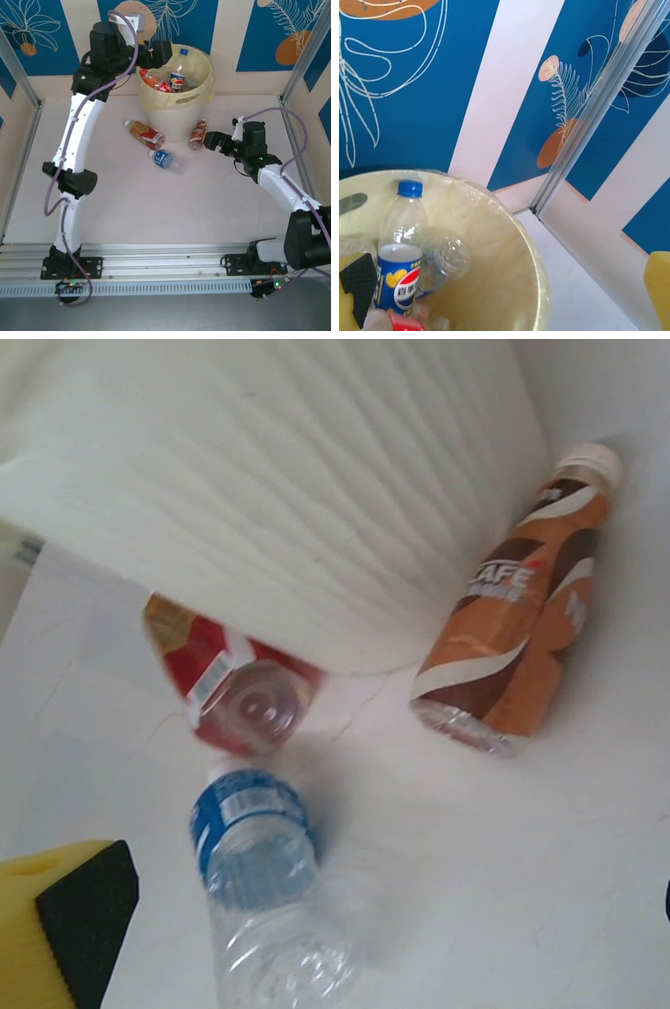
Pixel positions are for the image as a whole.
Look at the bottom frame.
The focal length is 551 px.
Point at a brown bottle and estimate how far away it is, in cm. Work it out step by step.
Location: (522, 618)
Endpoints: (480, 566), (584, 624)
Size in the image = sqrt((584 - 480)^2 + (624 - 566)^2) = 119 px
Physical size: about 5.4 cm
Depth = focal length * physical size / size in the image = 551 * 5.4 / 119 = 25.0 cm
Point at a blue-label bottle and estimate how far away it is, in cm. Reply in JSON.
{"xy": [264, 876], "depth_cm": 26.7}
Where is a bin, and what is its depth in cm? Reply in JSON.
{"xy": [299, 479], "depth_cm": 19.5}
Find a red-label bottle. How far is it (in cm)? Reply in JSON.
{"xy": [229, 681], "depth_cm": 31.2}
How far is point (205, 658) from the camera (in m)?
0.329
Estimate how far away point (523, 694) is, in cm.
23.0
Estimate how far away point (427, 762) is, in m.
0.295
